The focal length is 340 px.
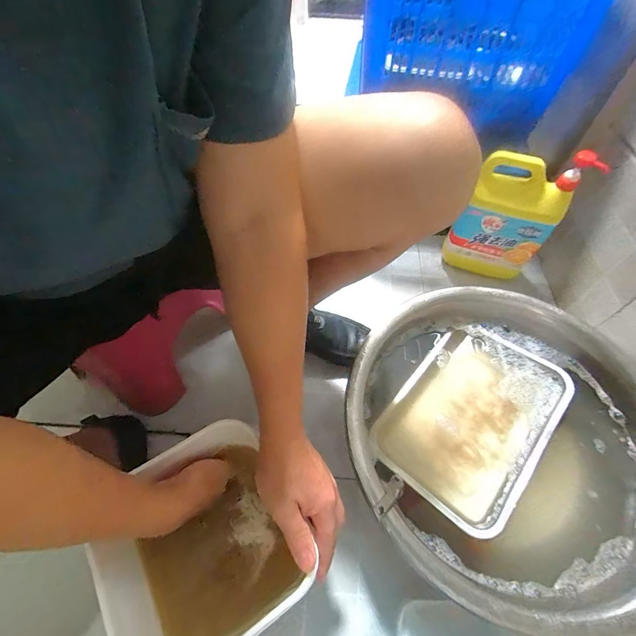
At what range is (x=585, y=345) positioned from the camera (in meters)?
0.56

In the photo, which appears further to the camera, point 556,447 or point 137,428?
point 137,428

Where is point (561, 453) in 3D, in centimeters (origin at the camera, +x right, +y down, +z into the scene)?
(37.4, 20.9, 52.1)

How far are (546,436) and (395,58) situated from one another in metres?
0.72

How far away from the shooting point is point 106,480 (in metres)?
0.31

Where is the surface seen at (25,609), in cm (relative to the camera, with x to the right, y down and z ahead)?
(-42.9, 42.8, 49.7)

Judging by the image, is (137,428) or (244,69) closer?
(244,69)

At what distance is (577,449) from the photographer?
518 mm

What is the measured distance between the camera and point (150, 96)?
204 millimetres

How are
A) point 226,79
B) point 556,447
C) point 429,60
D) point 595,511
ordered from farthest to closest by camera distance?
point 429,60
point 556,447
point 595,511
point 226,79

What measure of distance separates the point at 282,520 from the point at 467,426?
338mm

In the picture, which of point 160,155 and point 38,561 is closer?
point 160,155

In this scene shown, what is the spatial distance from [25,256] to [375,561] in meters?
0.57

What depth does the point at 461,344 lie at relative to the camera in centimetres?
61.2

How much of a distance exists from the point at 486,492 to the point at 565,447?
0.507 feet

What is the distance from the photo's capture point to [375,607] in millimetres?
482

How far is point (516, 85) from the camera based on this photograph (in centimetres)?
70.8

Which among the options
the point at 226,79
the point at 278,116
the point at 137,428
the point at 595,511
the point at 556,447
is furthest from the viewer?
the point at 137,428

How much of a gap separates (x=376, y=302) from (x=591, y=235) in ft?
1.44

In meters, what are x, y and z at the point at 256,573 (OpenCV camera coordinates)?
(-0.073, 0.304, 0.404)

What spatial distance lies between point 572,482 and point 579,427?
8.8 cm

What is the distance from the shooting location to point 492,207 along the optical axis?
69.2 centimetres

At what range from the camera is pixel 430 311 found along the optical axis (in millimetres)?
646
